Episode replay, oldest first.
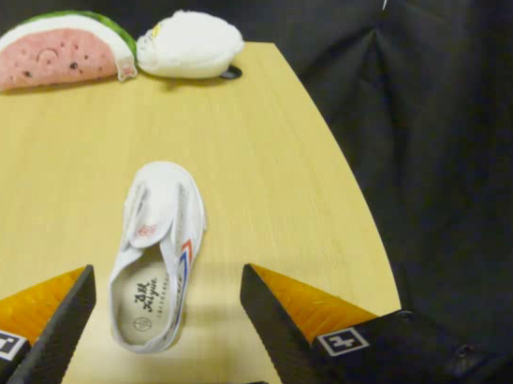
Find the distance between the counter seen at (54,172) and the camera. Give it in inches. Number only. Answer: 13.0
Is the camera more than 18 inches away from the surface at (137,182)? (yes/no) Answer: no
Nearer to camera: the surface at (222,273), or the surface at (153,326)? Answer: surface at (153,326)
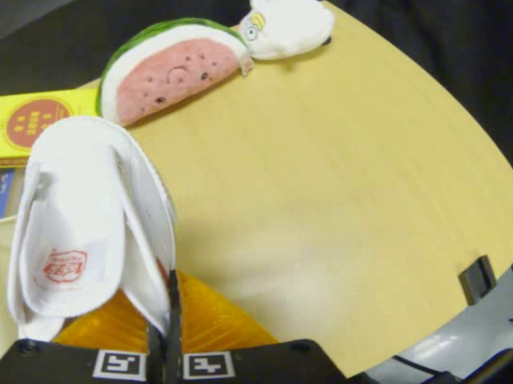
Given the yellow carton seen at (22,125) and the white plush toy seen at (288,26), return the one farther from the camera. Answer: white plush toy
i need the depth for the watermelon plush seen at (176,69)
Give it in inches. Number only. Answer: 17.1
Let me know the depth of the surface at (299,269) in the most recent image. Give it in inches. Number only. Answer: 15.5
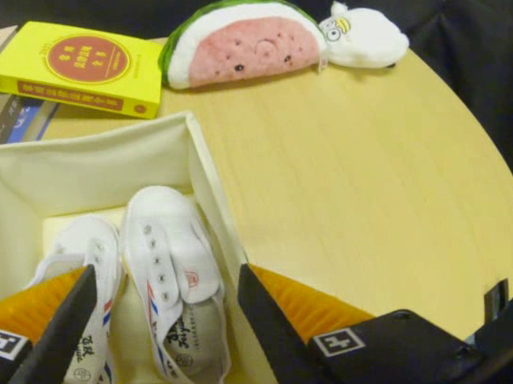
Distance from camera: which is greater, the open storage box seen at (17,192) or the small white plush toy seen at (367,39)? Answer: small white plush toy
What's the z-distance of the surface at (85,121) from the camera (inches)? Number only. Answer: 15.2
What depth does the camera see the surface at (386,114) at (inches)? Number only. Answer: 19.2
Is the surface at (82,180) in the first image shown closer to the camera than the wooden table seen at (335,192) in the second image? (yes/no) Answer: yes
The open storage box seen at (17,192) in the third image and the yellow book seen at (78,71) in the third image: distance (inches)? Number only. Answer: 9.0
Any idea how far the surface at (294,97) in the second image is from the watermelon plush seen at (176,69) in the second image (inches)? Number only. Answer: 8.5
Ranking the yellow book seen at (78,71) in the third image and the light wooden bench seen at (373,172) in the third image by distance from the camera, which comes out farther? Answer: light wooden bench
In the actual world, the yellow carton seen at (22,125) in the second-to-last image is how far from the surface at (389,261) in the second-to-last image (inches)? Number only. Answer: 25.3
